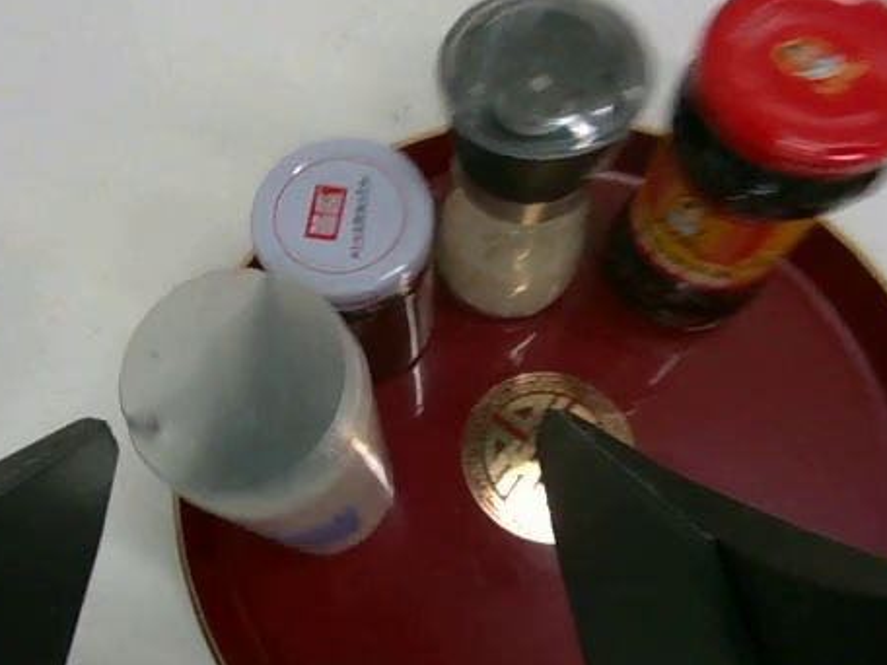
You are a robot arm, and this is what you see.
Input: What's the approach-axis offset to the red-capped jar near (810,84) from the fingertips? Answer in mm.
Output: 108 mm.
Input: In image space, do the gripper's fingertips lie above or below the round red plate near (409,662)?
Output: Above.
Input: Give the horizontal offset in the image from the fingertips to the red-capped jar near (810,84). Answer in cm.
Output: 13.5 cm to the right.
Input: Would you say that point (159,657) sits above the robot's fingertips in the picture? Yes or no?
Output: No.
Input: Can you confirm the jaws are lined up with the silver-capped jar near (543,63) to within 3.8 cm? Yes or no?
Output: No.
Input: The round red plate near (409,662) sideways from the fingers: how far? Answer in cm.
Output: 2.8 cm to the right.
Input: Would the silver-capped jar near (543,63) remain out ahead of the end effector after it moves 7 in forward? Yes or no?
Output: No.
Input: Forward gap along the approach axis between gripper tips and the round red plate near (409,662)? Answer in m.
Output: 0.011 m.
